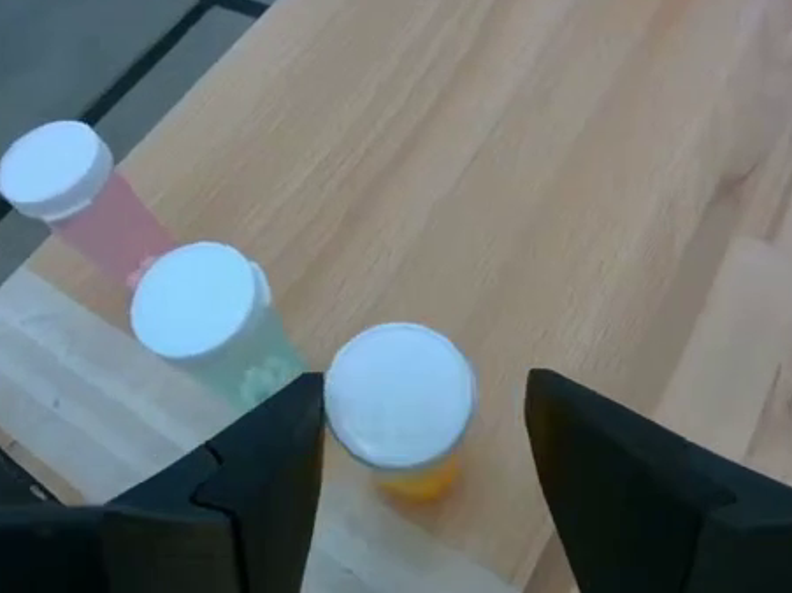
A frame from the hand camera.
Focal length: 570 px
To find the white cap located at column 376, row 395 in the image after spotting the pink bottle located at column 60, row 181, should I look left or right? right
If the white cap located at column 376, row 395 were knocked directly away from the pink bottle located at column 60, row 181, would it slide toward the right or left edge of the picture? right
